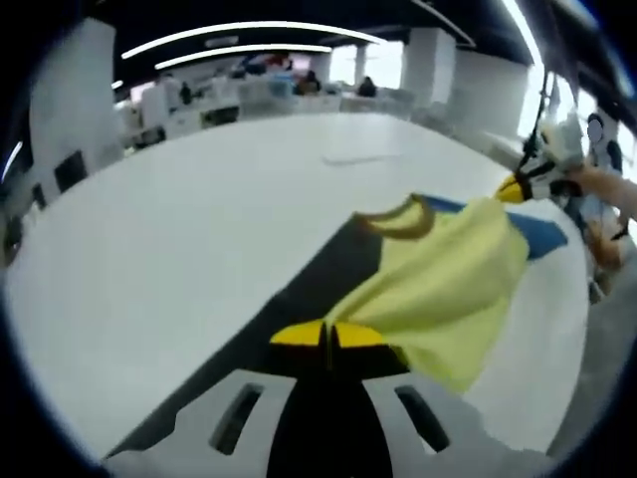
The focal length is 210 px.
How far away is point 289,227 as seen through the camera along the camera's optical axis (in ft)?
0.813

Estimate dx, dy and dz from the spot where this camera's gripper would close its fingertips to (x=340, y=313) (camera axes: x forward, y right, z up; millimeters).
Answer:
(10, 12, -3)

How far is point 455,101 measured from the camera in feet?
11.017

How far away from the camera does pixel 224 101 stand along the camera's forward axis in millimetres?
1562

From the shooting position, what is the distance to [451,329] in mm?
144

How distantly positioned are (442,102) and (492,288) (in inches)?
182.12

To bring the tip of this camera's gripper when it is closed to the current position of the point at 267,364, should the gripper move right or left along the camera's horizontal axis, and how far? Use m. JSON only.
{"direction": "left", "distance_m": 0.021}

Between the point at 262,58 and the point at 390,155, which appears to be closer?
the point at 390,155

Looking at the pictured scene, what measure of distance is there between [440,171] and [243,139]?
20.78 inches

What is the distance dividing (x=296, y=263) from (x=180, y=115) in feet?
7.039

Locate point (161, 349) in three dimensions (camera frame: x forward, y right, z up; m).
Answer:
(0.117, -0.139, -0.097)

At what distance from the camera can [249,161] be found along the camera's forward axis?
0.401 metres

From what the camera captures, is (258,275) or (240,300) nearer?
(240,300)

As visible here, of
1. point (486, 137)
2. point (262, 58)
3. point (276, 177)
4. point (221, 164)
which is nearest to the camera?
point (276, 177)

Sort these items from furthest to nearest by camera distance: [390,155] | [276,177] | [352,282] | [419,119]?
[419,119], [390,155], [276,177], [352,282]

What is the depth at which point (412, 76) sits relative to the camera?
316.0 centimetres

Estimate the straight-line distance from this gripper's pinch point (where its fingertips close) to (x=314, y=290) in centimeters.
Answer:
5.5

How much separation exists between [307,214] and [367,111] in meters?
2.482

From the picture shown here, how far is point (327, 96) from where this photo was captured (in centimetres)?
201.2

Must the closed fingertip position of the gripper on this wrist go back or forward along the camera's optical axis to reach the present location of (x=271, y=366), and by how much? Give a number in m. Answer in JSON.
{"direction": "back", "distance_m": 0.056}

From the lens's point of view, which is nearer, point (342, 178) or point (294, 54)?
point (342, 178)

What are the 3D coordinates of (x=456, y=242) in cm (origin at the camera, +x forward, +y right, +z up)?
(20.3, 14.4, -1.0)

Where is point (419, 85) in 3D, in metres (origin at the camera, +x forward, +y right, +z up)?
(3.142, 1.853, 2.952)

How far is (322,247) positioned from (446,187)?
302 millimetres

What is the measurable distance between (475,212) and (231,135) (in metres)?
0.669

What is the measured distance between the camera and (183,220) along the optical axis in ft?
0.808

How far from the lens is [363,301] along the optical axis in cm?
14.6
